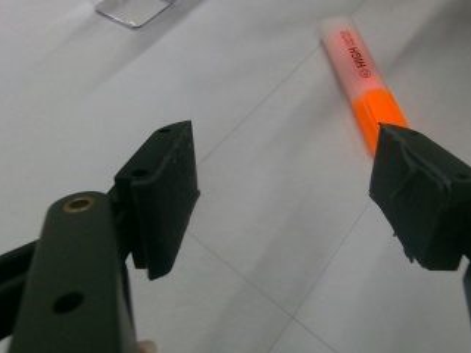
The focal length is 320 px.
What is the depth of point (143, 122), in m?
0.21
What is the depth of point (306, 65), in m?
0.23
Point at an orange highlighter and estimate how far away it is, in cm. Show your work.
Position in the image: (370, 97)
Edge pixels: (345, 90), (378, 74)
Size in the image = sqrt((378 - 345)^2 + (90 - 74)^2) = 37 px
Real size ≈ 2.2 cm
Depth = focal length * real size / size in the image = 320 * 2.2 / 37 = 19.0 cm
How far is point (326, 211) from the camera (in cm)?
16.9
